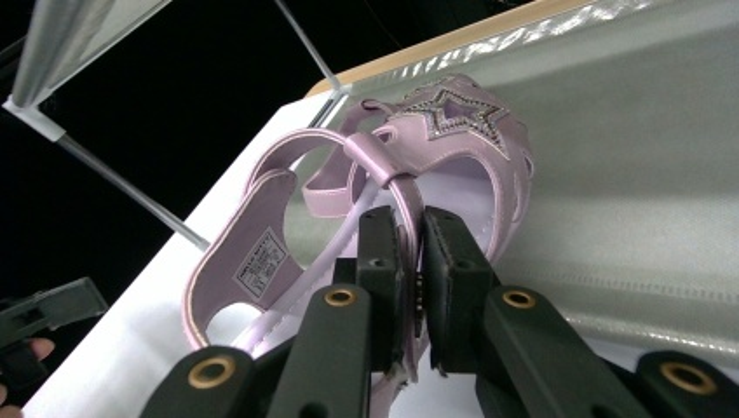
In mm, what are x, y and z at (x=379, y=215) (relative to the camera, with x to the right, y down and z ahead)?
(3, 2, 105)

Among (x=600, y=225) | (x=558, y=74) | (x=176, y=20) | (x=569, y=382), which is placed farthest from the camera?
(x=176, y=20)

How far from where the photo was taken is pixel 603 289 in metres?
0.154

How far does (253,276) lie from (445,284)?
0.090 metres

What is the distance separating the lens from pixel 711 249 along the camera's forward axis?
0.143 m

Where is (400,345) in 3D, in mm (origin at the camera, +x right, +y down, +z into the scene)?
(7, 30, 83)

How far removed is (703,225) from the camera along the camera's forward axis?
0.492 feet

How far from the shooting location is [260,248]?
0.484 ft

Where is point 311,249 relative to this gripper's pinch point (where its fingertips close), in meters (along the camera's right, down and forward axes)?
(-0.053, 0.025, 0.180)

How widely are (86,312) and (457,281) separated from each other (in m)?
0.260

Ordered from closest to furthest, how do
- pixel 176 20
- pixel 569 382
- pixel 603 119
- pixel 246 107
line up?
pixel 569 382
pixel 603 119
pixel 176 20
pixel 246 107

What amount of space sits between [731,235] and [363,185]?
0.146 meters

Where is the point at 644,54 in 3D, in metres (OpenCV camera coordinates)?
(0.167, -0.094, 0.228)

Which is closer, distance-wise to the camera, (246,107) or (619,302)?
(619,302)

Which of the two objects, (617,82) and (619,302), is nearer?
(619,302)

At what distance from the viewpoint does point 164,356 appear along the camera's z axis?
1.055 feet

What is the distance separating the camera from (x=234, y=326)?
289mm

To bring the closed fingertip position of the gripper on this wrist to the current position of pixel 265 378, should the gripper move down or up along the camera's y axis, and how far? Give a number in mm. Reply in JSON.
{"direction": "down", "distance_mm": 22}

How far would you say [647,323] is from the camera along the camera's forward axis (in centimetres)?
13.6

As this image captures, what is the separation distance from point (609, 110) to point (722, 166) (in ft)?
0.224

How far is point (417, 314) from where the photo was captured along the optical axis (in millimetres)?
90

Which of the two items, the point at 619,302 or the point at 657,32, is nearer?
the point at 619,302

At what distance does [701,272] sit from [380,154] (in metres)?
0.128

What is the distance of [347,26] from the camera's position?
4.475 feet

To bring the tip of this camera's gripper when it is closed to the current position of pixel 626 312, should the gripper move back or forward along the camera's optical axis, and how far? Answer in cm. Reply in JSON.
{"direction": "forward", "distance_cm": 3.0}

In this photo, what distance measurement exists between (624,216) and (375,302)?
14.9 centimetres

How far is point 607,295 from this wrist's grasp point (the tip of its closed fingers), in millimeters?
100
